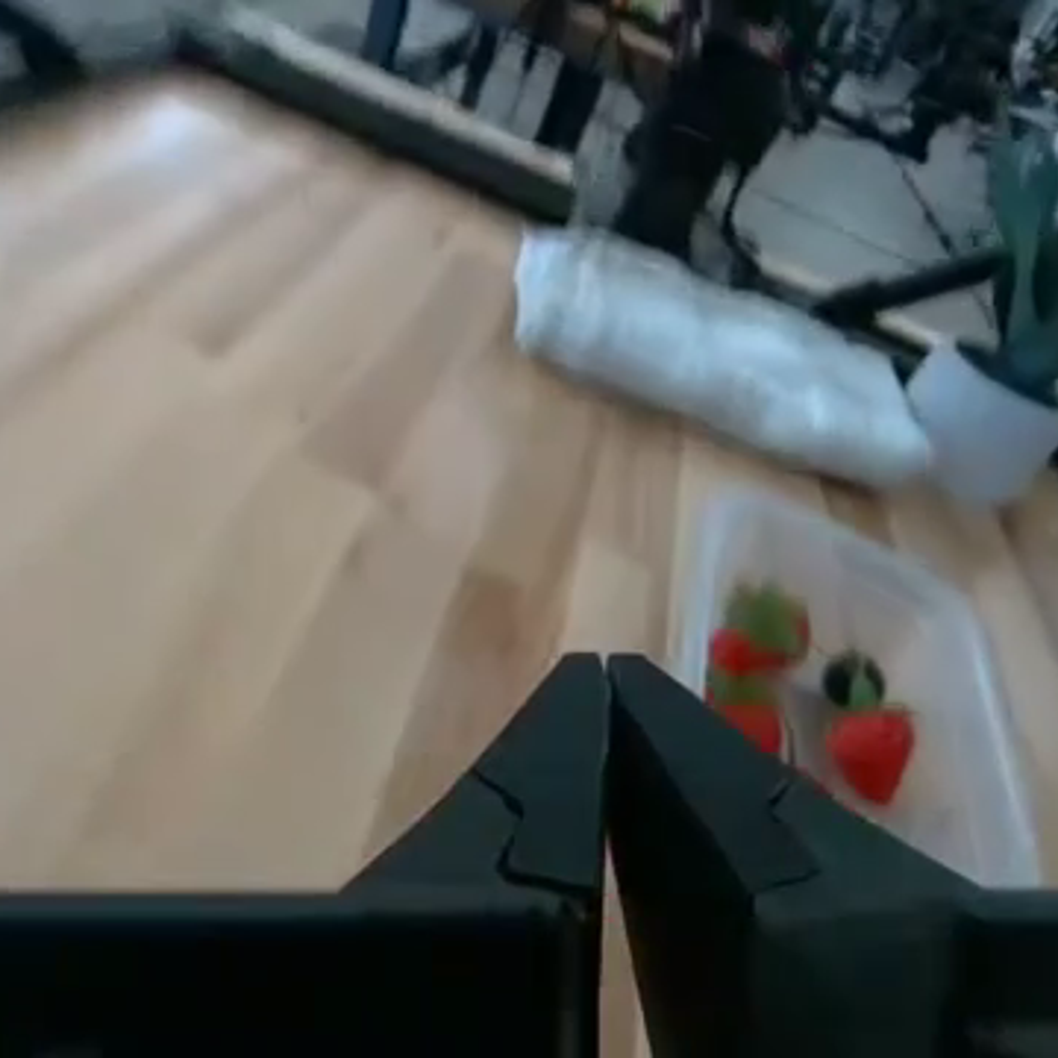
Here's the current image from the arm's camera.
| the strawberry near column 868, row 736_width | 2.9 centimetres |
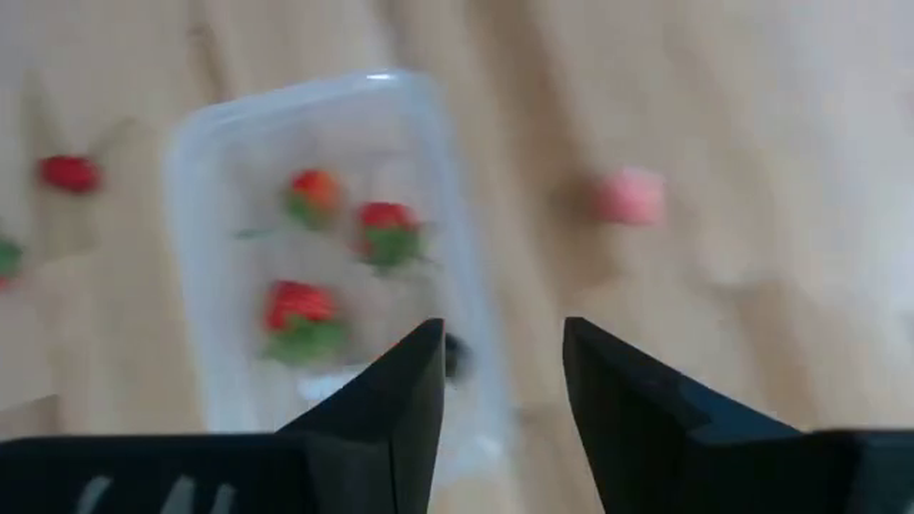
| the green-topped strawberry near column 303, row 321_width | 4.0 centimetres |
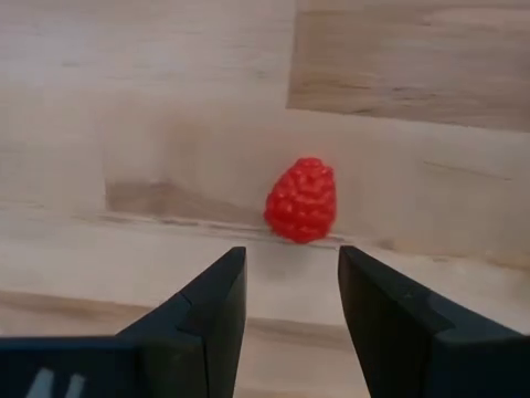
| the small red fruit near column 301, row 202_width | 2.2 centimetres |
